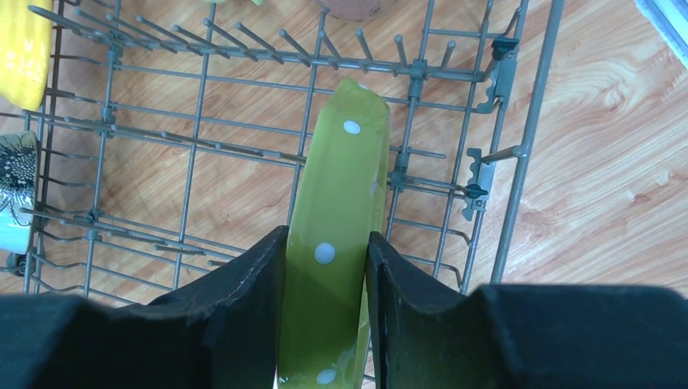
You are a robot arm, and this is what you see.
Must the jaws be moved left so they line up with the yellow plate located at (24,27)? Return JSON.
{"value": true}
How far must you still advance to be level with the yellow plate located at (24,27)? In cm, please. No need to be exact. Return JSON.
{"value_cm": 20}
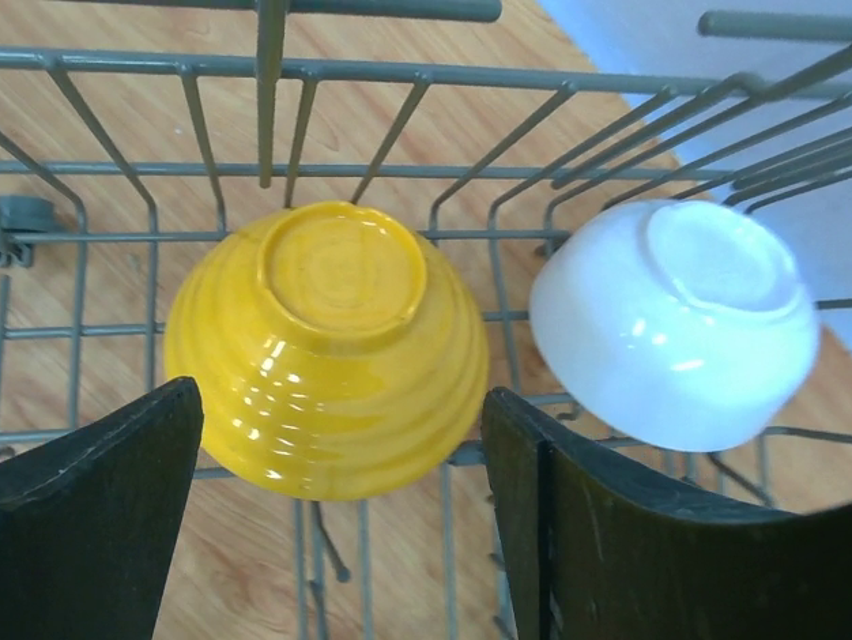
How far must you still advance to be level with the yellow bowl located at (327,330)? In cm, please. No need to be exact. Return JSON.
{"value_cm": 3}
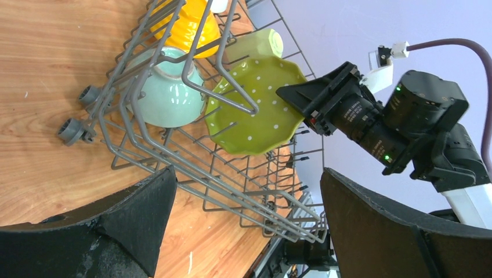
How far must you still advance to be level with the glossy pale teal mug? In cm, please. No need to be exact. Return JSON.
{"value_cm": 15}
